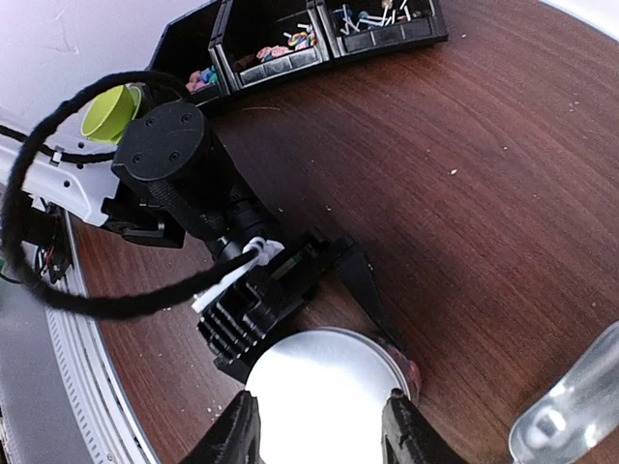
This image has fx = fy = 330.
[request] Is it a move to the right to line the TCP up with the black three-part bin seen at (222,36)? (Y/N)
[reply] N
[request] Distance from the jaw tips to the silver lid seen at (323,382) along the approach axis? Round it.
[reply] Around 4 cm forward.
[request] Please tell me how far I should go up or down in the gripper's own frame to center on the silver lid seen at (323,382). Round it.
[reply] Shift 4 cm down.
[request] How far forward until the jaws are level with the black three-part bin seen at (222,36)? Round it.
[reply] Around 32 cm forward.
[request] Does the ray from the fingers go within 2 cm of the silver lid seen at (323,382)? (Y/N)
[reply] N
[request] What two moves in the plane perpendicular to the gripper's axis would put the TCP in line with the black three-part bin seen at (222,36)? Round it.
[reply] Move 11 cm left and 16 cm up.
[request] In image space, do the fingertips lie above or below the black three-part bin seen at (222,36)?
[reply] The fingertips appear below the black three-part bin seen at (222,36) in the camera image.
